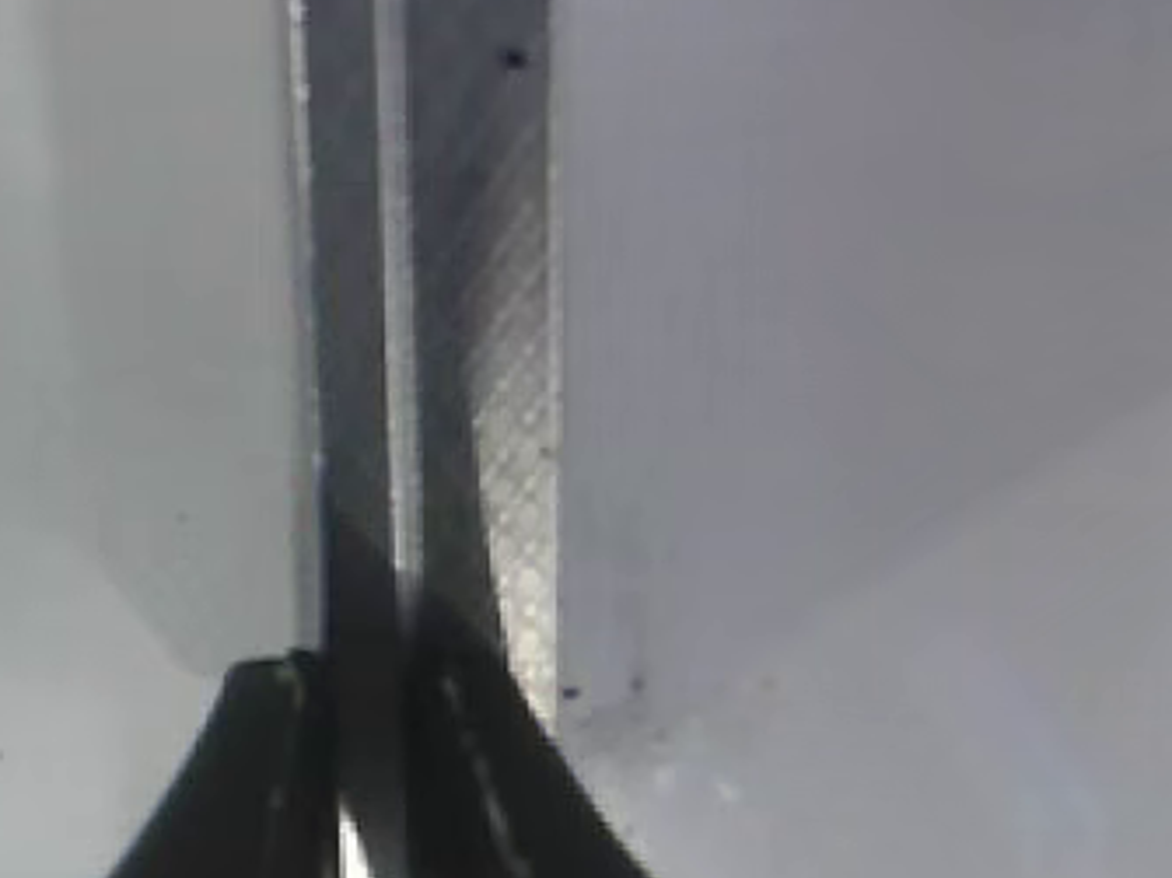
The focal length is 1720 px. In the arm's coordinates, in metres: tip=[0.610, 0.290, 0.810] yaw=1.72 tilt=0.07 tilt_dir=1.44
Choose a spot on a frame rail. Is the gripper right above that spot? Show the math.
Frame rail: at (425, 183)
Spot straight below the gripper: (355, 663)
Gap right in the image ≈ 0.004 m
Gap up in the image ≈ 0.040 m
Image right, in the arm's axes = (cos(yaw), sin(yaw)) = (cos(1.72), sin(1.72)) = (-0.149, 0.989)
Image up, in the arm's axes = (-sin(yaw), cos(yaw)) = (-0.989, -0.149)
Move = gap right × image right + gap up × image up = 0.004 × (-0.149, 0.989) + 0.040 × (-0.989, -0.149) = (-0.040, -0.002) m
Target = tip + move = (0.610, 0.290) + (-0.040, -0.002) = (0.570, 0.288) m
Distance to move = √((-0.040)² + (-0.002)²) = 0.040 m
Lined up (within 0.02 m)? 0.040 ≥ 0.02, so no
